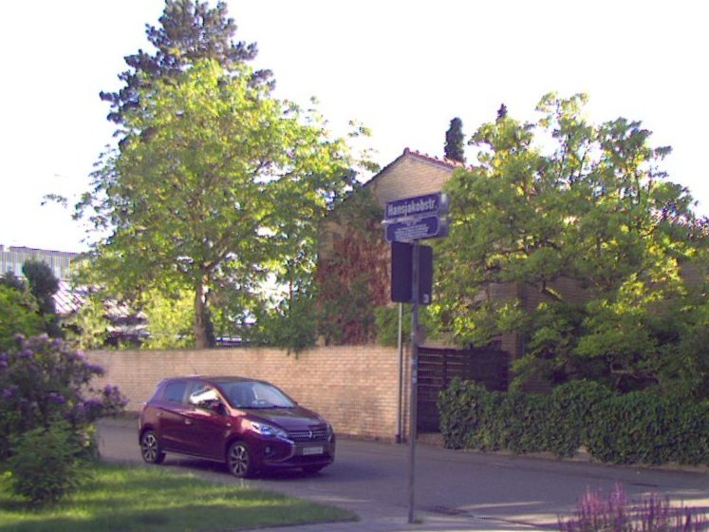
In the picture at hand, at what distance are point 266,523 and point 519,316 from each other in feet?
36.9

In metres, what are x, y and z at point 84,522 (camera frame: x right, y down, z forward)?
(-2.31, 2.11, 7.83)

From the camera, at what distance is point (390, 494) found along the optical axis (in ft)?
40.9

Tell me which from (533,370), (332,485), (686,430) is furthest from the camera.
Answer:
(533,370)

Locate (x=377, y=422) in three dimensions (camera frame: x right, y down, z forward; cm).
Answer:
(52, 343, 2130)

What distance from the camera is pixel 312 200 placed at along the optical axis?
25.3 meters

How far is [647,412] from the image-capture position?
16522 millimetres

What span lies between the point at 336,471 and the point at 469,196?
6731 mm

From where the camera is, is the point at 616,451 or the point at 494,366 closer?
the point at 616,451

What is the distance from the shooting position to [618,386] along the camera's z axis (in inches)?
765

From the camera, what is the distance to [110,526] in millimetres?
7733

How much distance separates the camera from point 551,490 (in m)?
13.0

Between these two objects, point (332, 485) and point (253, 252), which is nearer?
point (332, 485)

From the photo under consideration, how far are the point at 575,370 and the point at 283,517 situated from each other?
12.3m

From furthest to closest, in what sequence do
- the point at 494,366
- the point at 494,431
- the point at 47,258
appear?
the point at 47,258, the point at 494,366, the point at 494,431

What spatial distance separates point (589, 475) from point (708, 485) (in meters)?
1.90

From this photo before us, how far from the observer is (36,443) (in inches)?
343

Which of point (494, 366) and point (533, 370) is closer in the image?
point (533, 370)

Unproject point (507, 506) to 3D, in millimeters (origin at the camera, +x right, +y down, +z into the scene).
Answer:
(1879, 2837, 11393)

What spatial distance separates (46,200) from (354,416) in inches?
440

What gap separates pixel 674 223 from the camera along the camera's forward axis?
57.8ft

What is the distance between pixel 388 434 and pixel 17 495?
43.1 feet

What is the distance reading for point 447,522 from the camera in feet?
31.6
